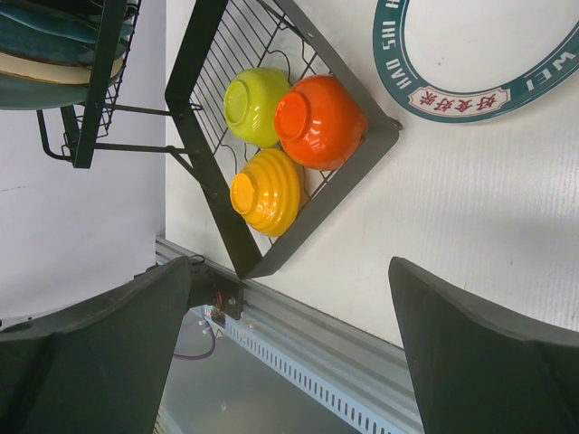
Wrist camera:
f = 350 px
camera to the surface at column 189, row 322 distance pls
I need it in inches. around 31.4 inches
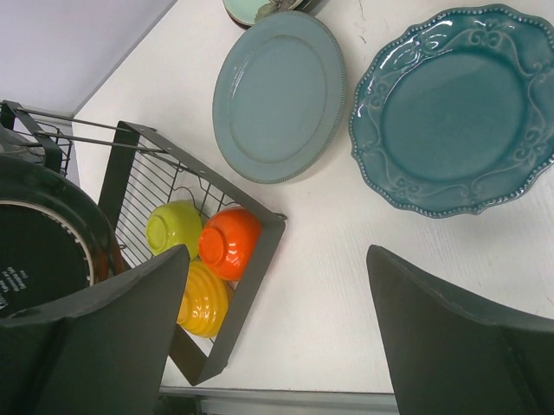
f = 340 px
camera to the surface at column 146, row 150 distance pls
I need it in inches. around 20.9 inches
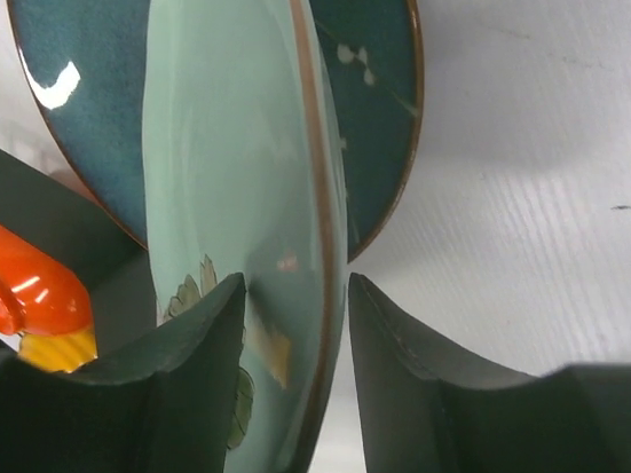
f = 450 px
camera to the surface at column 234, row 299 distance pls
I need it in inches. around 4.7 inches
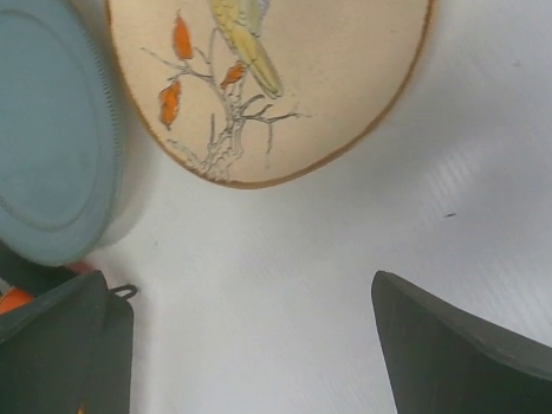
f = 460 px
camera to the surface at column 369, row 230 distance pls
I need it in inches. around 10.5 inches
